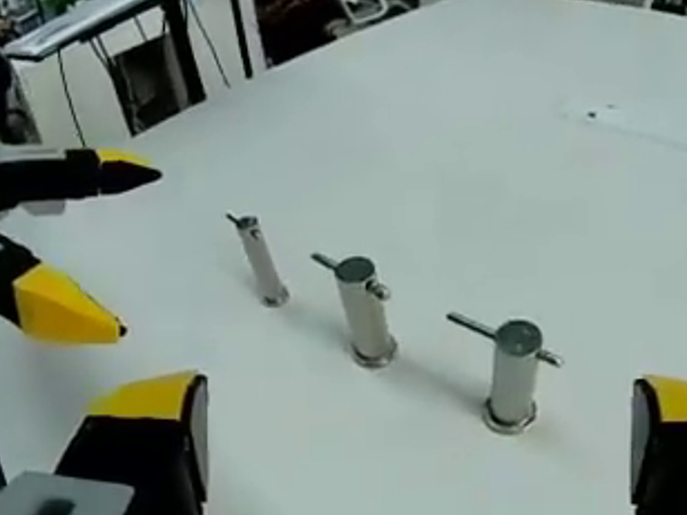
closer to viewer the surface at x=92, y=21 vs the surface at x=502, y=371: the surface at x=502, y=371
measured depth of the surface at x=110, y=130: 1.758 m
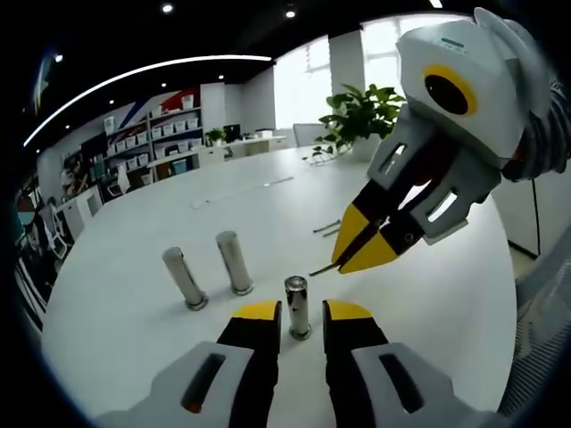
closer to viewer the surface at x=204, y=269 vs the surface at x=186, y=236: the surface at x=204, y=269
measured depth of the surface at x=271, y=56: 3.470 m
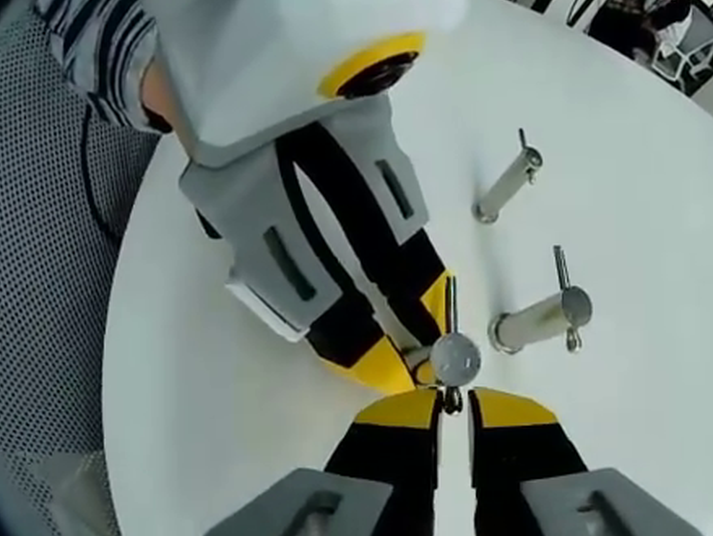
closer to viewer the surface at x=604, y=64 vs the surface at x=476, y=67: the surface at x=476, y=67
measured depth of the surface at x=330, y=387: 0.165 m
